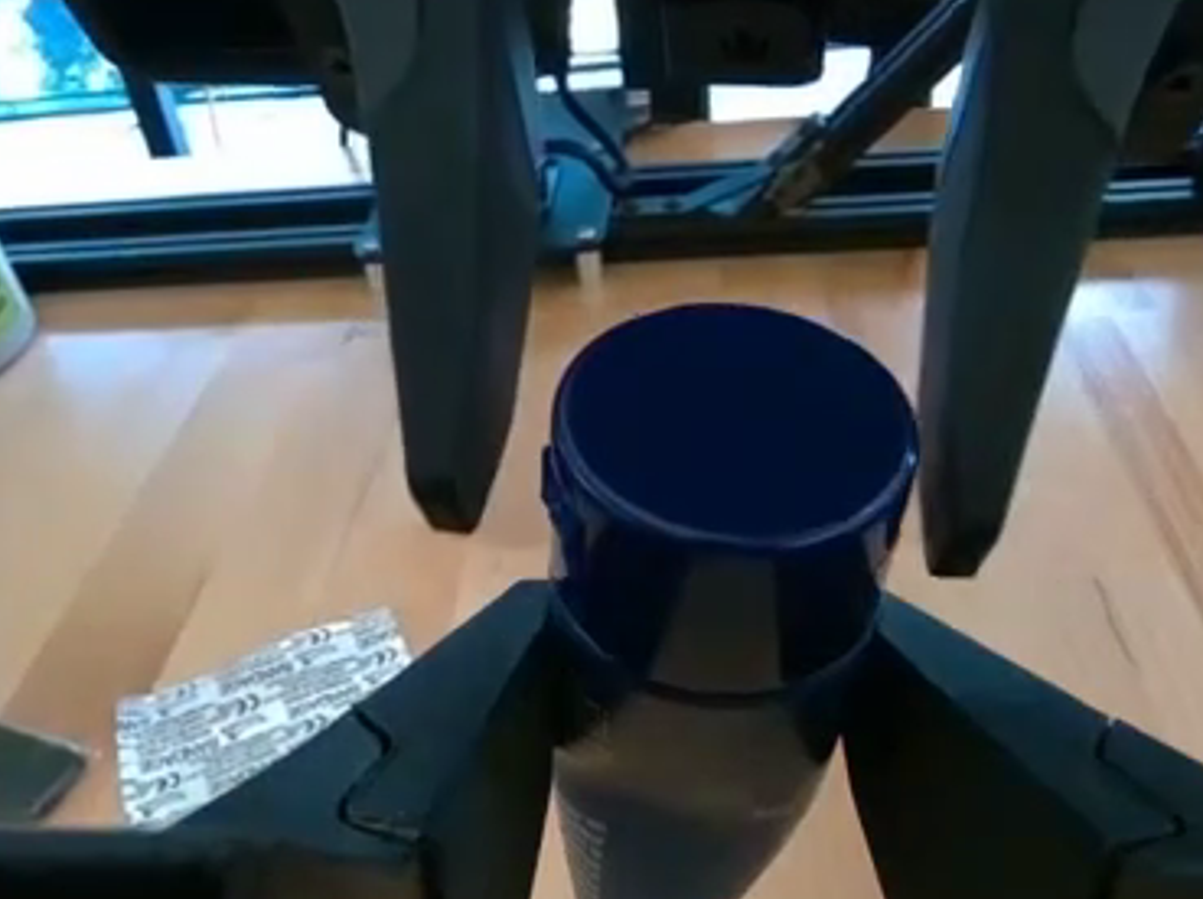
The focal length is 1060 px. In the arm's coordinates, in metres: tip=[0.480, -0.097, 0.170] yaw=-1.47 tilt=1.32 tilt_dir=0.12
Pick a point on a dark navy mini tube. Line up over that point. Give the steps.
Dark navy mini tube: pixel (728, 460)
Going straight down, the gripper lands at: (693, 627)
Offset right in the image ≈ 0.002 m
Offset up in the image ≈ -0.014 m (measured parallel to the ground, though from here the point appears above the landing spot)
Image right, in the arm's axes = (cos(yaw), sin(yaw)) = (cos(-1.47), sin(-1.47)) = (0.101, -0.995)
Image up, in the arm's axes = (-sin(yaw), cos(yaw)) = (0.995, 0.101)
Move = offset right · image right + offset up · image up = 0.002 · (0.101, -0.995) + (-0.014) · (0.995, 0.101) = (-0.014, -0.003) m
Goal = tip + move = (0.480, -0.097) + (-0.014, -0.003) = (0.466, -0.100) m
Length of the move = √((-0.014)² + (-0.003)²) = 0.014 m
Lined up before moving (within 0.02 m)? 0.014 < 0.02, so yes
